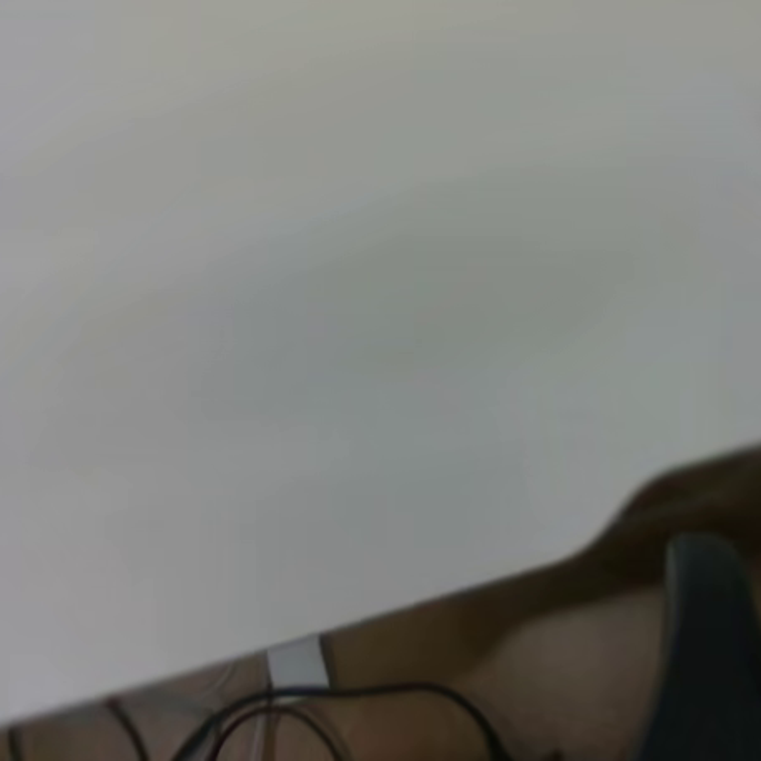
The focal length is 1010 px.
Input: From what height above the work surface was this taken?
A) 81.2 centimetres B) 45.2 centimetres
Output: B)
